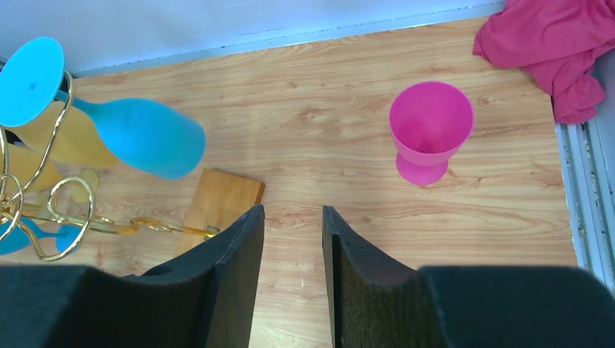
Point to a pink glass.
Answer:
(429, 130)

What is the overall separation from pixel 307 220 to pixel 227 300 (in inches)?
16.74

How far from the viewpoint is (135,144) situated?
0.306 m

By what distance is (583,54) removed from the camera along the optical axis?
0.405 metres

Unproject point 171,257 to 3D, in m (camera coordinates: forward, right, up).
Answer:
(0.556, -0.238, -0.152)

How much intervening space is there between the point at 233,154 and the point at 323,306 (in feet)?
0.996

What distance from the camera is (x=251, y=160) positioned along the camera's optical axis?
560mm

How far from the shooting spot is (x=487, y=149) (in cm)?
45.0

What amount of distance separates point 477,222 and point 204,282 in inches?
17.81

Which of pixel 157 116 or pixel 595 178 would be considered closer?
pixel 157 116

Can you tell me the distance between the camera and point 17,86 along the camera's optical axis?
0.240m

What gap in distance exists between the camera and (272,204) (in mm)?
525

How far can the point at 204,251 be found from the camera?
0.089 metres

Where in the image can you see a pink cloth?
[558, 43]

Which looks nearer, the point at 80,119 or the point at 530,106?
the point at 80,119

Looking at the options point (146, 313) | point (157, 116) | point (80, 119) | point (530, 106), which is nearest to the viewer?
point (146, 313)

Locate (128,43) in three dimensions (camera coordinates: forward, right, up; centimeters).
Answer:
(68.1, -38.9, 28.3)

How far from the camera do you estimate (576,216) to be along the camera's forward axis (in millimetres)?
418

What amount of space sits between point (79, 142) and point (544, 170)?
0.587 meters
